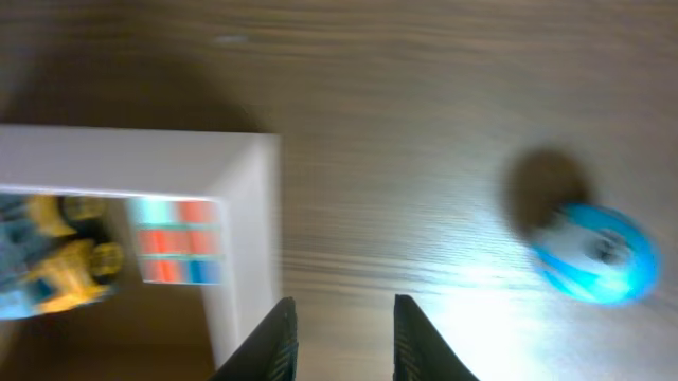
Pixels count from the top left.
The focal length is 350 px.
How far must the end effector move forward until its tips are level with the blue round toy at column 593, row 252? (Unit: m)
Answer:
About 0.086 meters.
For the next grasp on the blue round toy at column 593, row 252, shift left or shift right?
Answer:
Right.
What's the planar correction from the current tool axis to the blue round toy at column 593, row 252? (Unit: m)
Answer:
Right: 0.142 meters, down: 0.039 meters.
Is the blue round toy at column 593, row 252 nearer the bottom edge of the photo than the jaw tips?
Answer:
No.
